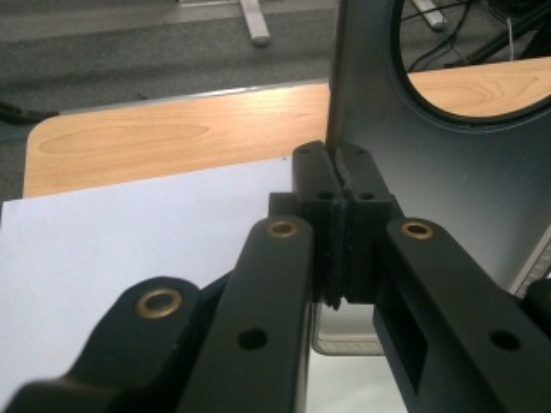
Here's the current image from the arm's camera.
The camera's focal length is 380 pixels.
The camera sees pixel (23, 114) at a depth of 43.1 inches.
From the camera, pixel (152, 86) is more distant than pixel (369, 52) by 43.4 inches.
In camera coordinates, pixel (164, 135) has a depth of 13.3 inches.
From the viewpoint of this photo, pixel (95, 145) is 12.9 inches away.
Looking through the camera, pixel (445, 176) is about 5.3 inches away.
